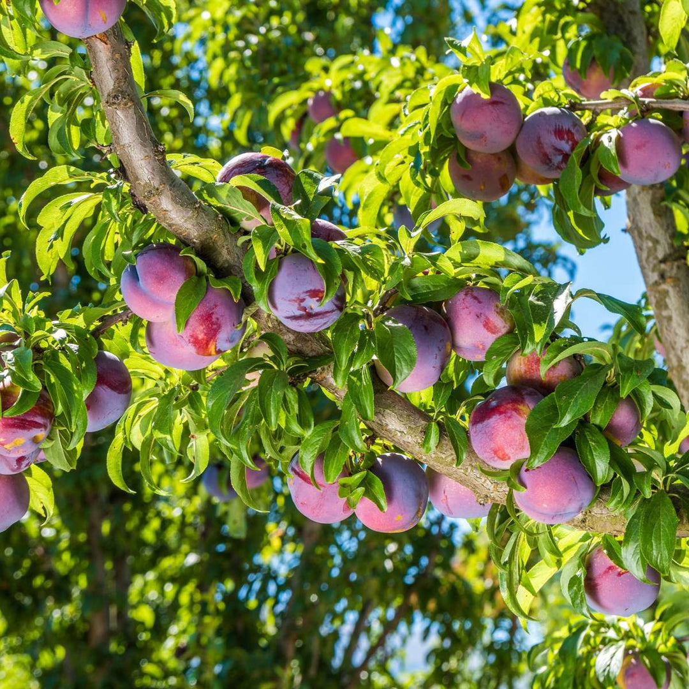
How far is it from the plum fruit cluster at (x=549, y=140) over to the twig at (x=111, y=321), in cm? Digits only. 40.4
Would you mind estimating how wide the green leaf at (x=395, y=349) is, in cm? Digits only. 2.7
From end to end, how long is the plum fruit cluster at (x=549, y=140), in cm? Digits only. 18.8
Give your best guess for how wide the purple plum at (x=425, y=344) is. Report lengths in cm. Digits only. 5.4
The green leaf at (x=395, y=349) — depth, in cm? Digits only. 85.8
